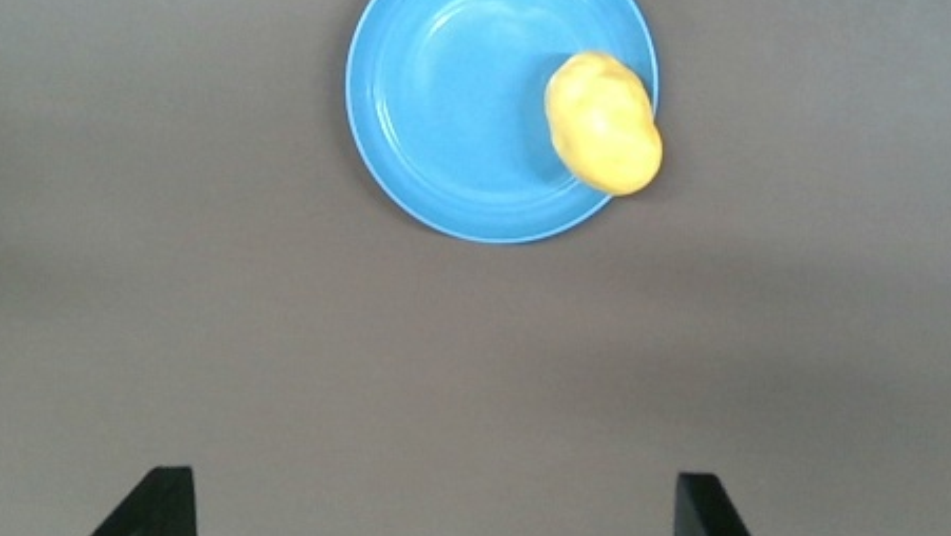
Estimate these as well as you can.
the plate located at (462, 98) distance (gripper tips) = 394 mm
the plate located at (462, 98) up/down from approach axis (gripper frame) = up by 78 mm
